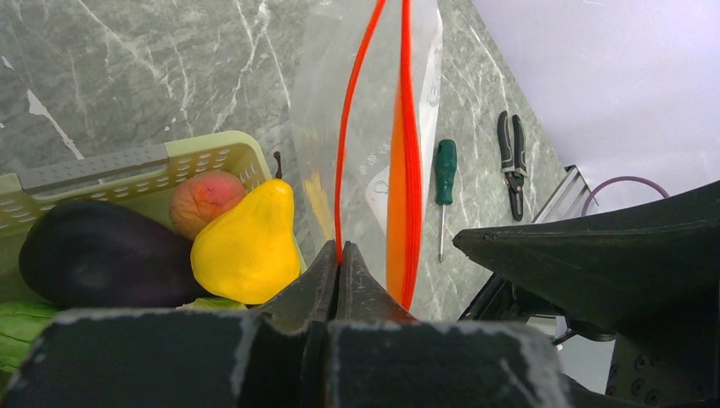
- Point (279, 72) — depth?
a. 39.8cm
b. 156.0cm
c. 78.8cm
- a
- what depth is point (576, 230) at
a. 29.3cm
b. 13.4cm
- b
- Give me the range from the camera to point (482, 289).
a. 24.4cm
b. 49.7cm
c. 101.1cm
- b
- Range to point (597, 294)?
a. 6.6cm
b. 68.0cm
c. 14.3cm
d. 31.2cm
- c
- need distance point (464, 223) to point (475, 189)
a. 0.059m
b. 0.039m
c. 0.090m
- a
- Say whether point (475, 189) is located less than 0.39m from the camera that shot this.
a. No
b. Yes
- a
